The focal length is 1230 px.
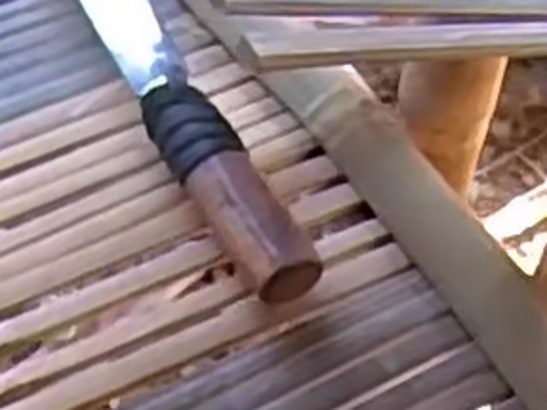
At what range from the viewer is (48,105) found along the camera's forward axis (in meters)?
0.673

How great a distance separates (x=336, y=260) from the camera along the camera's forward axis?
61.0 cm

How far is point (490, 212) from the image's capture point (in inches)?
42.35

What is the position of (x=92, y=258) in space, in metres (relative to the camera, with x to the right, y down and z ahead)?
(-0.088, 0.026, 0.595)

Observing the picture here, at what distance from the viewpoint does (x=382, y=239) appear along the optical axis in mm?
619

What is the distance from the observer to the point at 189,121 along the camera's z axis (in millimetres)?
620

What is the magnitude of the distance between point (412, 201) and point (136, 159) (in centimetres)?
14.3

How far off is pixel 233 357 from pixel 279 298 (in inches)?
1.36

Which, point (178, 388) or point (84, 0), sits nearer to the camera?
point (178, 388)

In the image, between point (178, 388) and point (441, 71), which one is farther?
point (441, 71)

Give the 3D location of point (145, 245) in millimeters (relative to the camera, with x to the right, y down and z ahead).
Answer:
(-63, 20, 600)

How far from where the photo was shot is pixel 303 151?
2.142ft

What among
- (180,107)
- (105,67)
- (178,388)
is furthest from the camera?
(105,67)

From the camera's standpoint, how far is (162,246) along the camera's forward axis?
599 millimetres

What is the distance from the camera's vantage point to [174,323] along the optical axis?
573 mm

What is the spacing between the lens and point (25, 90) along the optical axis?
69.5cm

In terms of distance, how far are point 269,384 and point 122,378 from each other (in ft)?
0.219

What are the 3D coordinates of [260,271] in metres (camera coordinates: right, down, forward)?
(-0.006, 0.031, 0.564)

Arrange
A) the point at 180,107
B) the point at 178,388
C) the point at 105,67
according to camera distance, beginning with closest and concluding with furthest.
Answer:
the point at 178,388, the point at 180,107, the point at 105,67

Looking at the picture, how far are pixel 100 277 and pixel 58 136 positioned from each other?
0.338 ft

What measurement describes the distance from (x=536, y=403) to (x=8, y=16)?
368 mm

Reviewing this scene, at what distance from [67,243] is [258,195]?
0.098m

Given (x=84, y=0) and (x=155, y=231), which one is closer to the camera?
(x=155, y=231)
